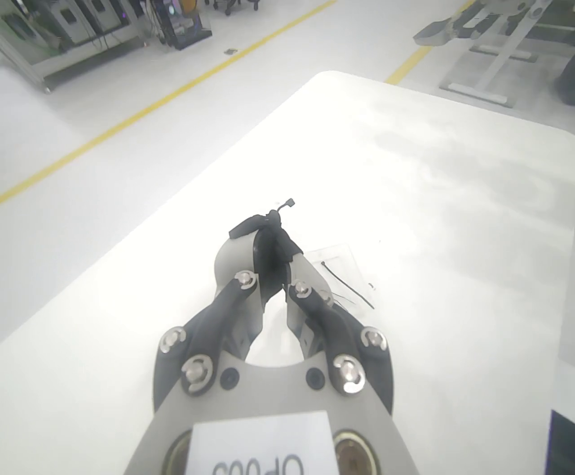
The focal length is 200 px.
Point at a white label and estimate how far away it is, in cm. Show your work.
Location: (290, 444)
Opposite edges: (191, 443), (333, 443)
Size in the image = 333 − 191 = 142 px
Real size ≈ 3.4 cm
Distance from the camera = focal length × real size / size in the image = 200 × 3.4 / 142 = 4.8 cm
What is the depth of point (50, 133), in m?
1.676
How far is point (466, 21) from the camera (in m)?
0.248
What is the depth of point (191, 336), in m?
0.074
